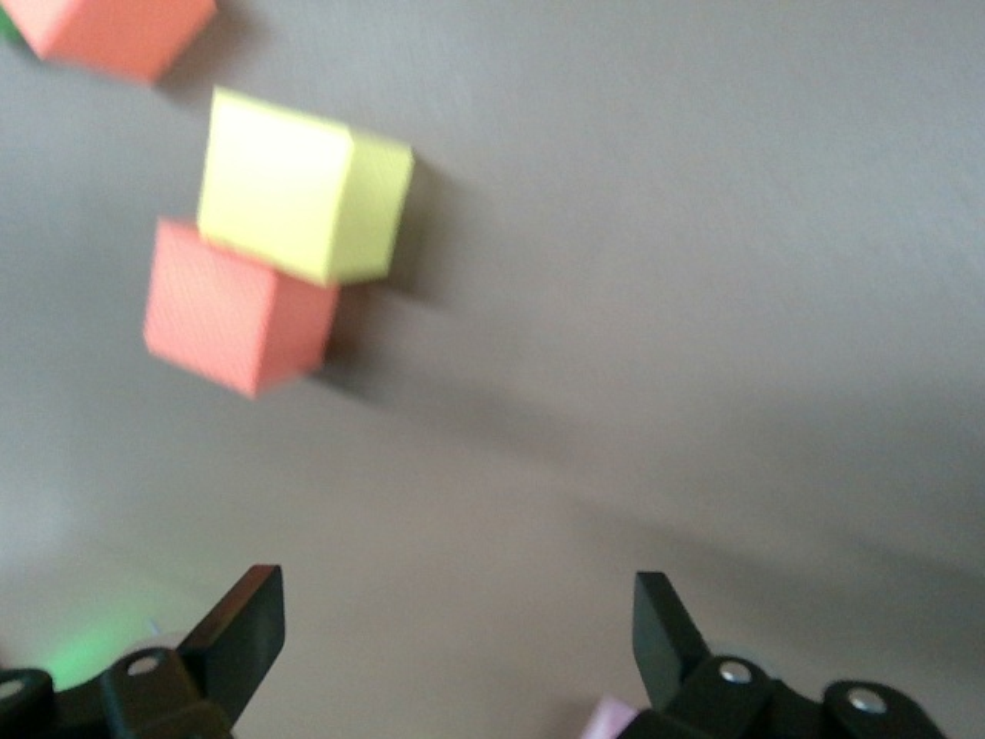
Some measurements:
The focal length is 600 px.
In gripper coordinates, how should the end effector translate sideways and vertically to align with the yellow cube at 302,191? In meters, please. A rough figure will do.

left 0.07 meters and up 0.13 meters

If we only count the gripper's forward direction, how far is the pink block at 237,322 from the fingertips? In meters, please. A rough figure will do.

0.10 meters

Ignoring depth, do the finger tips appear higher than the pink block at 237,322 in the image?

no

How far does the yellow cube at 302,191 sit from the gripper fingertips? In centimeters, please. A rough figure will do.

17 centimeters

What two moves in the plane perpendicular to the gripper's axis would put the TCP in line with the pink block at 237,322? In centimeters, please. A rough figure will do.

left 10 centimeters and up 8 centimeters

